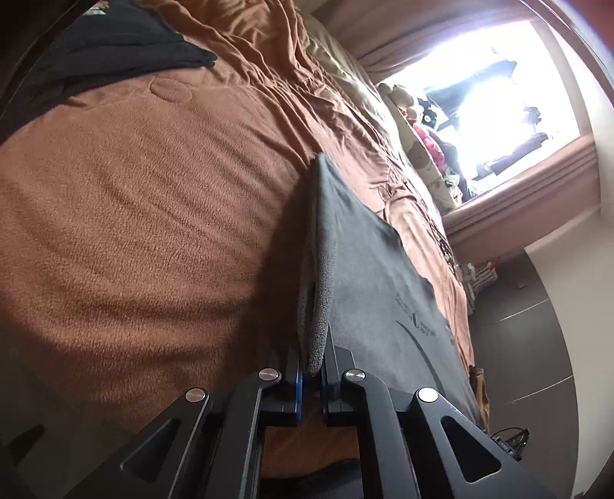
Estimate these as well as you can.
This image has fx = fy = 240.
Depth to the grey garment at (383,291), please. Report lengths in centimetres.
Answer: 30.6 cm
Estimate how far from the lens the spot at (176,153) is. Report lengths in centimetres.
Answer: 15.9 cm
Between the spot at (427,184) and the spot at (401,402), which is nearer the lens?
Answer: the spot at (401,402)
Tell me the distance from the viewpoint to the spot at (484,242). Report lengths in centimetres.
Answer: 156.5 cm
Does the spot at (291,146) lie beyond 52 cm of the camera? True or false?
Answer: false
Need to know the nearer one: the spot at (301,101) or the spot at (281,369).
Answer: the spot at (281,369)
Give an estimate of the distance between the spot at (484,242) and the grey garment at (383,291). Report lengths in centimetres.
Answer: 186.8 cm
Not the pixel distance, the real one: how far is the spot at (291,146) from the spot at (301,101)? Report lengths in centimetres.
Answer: 26.8 cm
